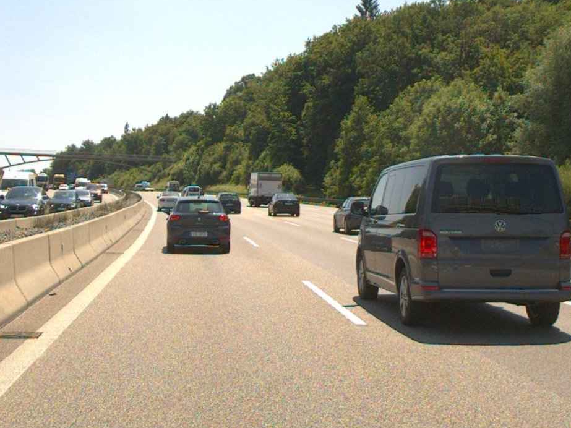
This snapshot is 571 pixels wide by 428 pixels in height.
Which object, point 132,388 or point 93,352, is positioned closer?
point 132,388

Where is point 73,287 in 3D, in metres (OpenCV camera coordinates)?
(-3.52, 1.16, 16.44)

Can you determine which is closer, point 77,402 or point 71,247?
point 77,402

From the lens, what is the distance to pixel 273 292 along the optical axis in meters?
16.1

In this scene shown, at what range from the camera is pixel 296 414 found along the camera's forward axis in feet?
23.3

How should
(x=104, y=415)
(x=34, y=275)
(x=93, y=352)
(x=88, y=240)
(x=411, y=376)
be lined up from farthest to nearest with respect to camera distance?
(x=88, y=240)
(x=34, y=275)
(x=93, y=352)
(x=411, y=376)
(x=104, y=415)

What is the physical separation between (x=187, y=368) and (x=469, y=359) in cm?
281

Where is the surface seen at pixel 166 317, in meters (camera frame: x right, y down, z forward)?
(-1.51, 1.24, 12.55)

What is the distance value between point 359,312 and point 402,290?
1087 millimetres

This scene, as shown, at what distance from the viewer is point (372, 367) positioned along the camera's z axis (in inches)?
358

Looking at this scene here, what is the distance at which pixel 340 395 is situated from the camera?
7.86 m

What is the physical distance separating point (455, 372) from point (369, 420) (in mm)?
2142

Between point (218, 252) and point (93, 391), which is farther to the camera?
point (218, 252)

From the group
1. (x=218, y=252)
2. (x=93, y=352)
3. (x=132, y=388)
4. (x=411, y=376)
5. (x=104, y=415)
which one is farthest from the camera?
(x=218, y=252)

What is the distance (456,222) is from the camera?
1028 cm

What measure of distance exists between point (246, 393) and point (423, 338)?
3.68 metres

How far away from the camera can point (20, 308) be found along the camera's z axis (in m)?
12.4

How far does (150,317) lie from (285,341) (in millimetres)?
2502

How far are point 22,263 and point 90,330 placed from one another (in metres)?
2.75

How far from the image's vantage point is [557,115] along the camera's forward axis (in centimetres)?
7056

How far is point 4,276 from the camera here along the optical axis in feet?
40.0

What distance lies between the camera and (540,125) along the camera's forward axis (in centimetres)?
7087

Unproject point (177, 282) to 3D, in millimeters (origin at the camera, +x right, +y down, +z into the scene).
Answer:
(-1901, 1159, 17565)
